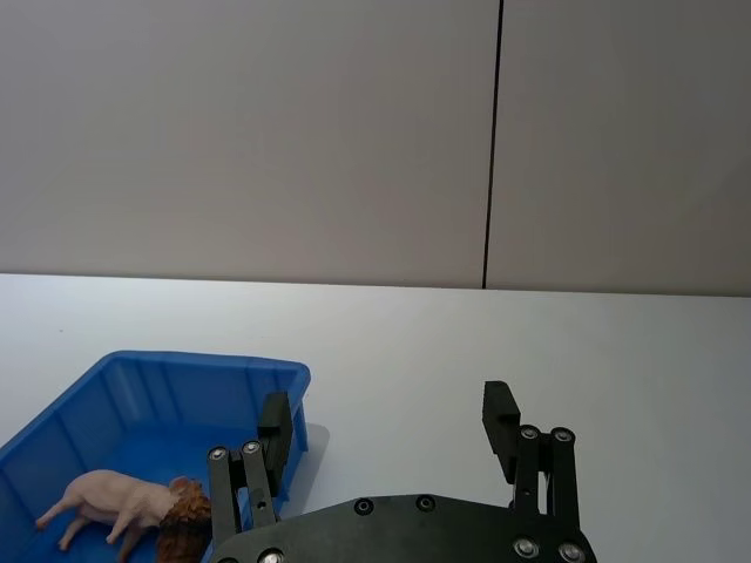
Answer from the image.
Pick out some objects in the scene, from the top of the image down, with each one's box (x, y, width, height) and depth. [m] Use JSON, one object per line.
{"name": "blue plastic bin", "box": [0, 352, 310, 211], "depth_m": 0.401}
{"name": "brown toy animal", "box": [36, 470, 174, 93], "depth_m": 0.299}
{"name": "pink toy pig", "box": [36, 470, 154, 93], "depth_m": 0.299}

